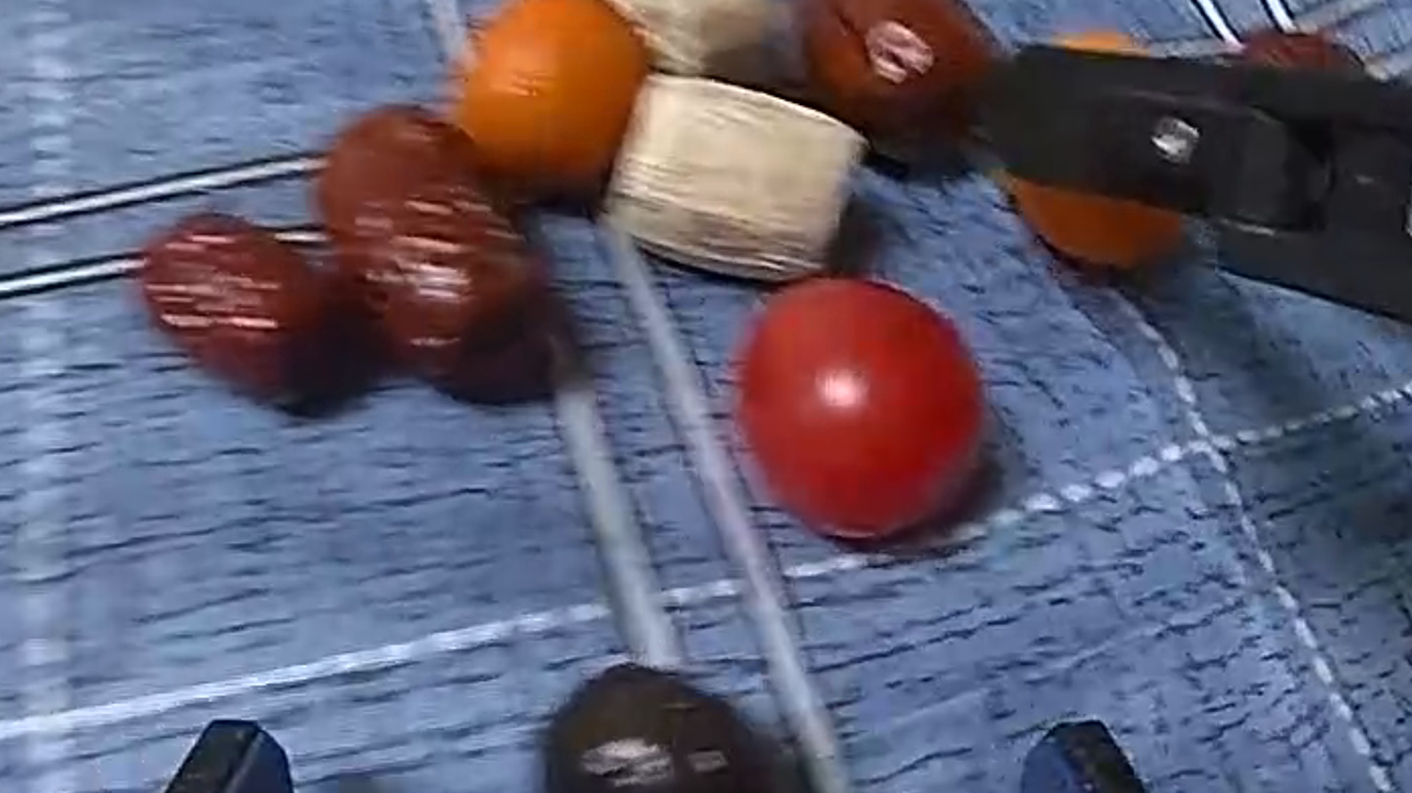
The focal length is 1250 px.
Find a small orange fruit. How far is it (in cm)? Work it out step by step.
Position in the image: (556, 71)
Edge pixels: (464, 58), (630, 119)
Span in the image = √((630 − 464)² + (119 − 58)²) = 177 px
Actual span ≈ 2.5 cm
Distance = focal length × actual span / span in the image = 1250 × 2.5 / 177 = 17.7 cm
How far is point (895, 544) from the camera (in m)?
0.15
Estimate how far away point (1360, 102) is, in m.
0.08
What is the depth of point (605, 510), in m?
0.15
